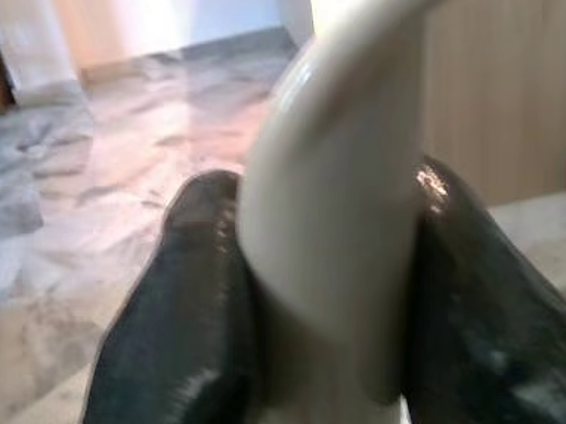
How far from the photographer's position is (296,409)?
0.265 ft

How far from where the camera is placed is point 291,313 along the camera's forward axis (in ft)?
0.23

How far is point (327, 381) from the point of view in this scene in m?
0.08

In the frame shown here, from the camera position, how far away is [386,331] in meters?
0.07
